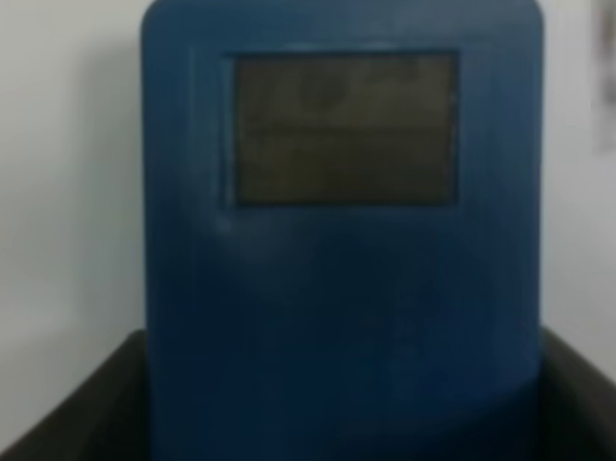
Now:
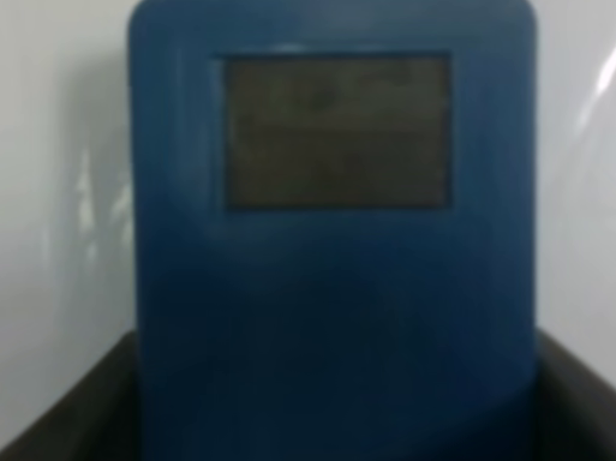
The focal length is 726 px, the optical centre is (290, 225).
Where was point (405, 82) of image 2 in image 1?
moved
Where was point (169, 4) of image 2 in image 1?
moved
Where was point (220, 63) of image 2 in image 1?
moved
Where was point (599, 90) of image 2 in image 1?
out of view
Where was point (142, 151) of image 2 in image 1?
moved
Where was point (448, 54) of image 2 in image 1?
moved
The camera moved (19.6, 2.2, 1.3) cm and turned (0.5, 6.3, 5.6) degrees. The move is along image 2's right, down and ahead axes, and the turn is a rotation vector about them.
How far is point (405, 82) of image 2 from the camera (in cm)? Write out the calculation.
Match in image 1: it moved, so can't triangulate
Depth by eye ≈ 9.3 cm
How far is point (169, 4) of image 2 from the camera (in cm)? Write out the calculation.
Match in image 1: it moved, so can't triangulate
Depth by eye ≈ 9.2 cm
